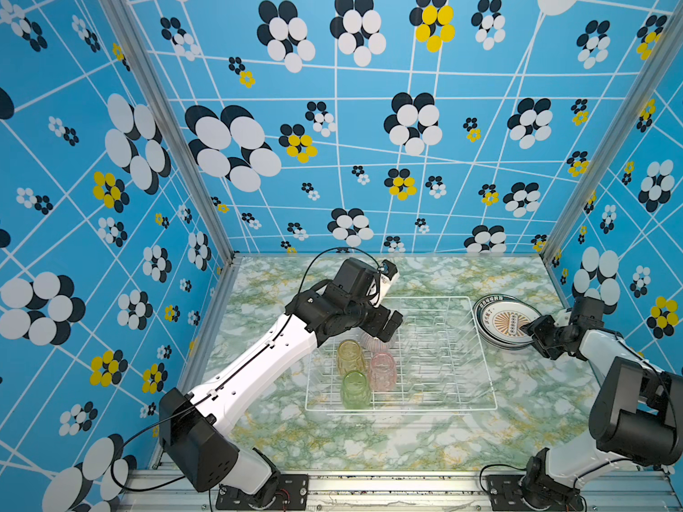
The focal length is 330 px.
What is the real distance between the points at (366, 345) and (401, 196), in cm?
49.7
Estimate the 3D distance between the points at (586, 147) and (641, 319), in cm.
49.2
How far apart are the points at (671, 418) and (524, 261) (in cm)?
81.7
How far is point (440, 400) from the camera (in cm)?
88.3
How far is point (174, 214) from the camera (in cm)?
94.4
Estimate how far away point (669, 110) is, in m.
0.76
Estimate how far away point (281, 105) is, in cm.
87.0
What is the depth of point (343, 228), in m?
1.19
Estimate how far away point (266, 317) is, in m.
1.06
